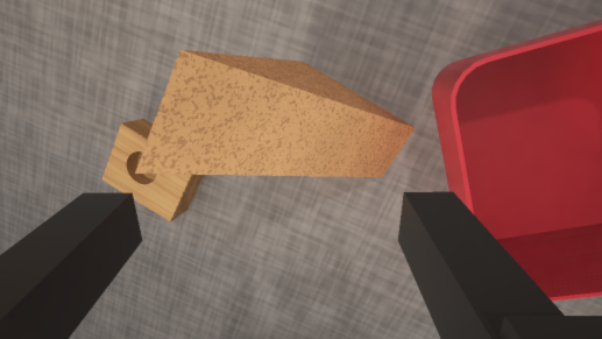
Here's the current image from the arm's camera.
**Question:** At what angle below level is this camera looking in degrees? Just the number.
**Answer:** 71

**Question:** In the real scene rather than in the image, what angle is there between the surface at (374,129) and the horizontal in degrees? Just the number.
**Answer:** 61

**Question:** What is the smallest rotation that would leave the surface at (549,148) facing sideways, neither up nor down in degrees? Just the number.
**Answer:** 90

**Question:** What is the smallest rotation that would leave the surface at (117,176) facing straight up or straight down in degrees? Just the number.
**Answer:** 0

